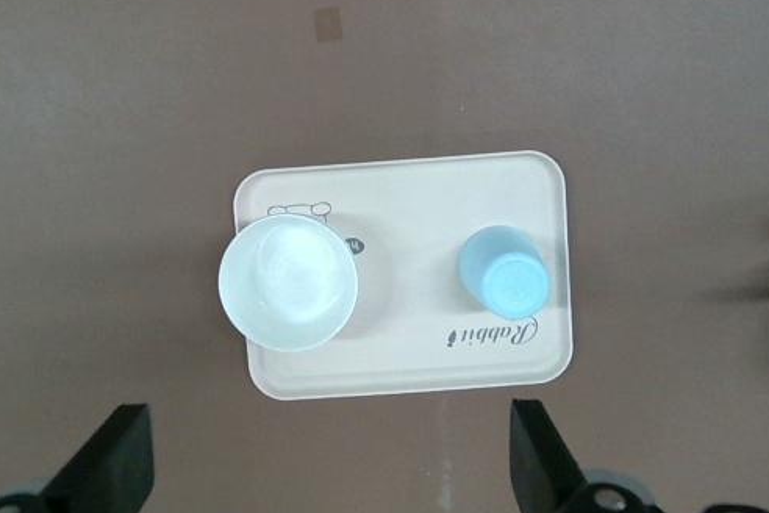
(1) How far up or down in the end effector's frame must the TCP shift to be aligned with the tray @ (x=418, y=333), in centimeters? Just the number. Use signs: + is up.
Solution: -12
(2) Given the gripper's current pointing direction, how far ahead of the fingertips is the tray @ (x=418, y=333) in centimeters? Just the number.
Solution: 40
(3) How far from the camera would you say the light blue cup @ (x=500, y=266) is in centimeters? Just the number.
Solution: 48
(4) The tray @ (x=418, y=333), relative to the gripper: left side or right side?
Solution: right
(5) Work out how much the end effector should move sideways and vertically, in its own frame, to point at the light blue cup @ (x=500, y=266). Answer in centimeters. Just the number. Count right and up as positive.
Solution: (11, -3)
